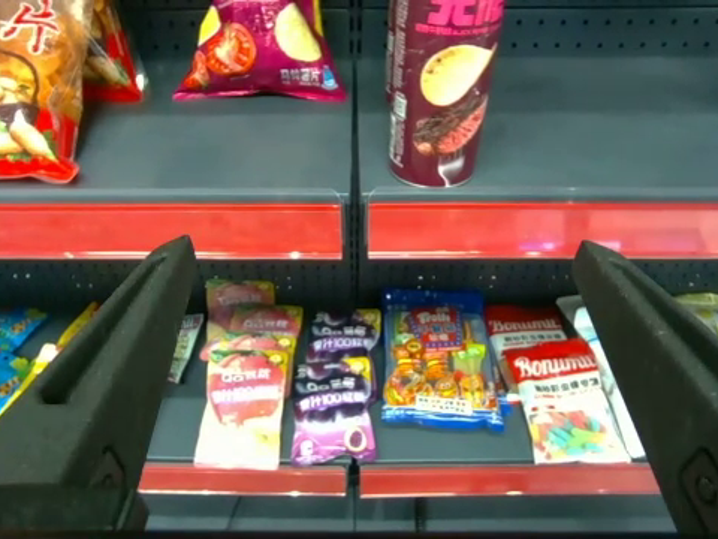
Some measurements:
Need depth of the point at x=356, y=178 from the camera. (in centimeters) 38.0 cm
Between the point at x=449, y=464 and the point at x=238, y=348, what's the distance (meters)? 0.335 m
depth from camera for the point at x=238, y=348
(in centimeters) 71.1 cm
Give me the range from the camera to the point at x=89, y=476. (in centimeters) 7.0 cm
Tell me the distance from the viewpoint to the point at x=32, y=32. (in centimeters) 37.7 cm
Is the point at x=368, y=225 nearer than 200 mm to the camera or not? nope
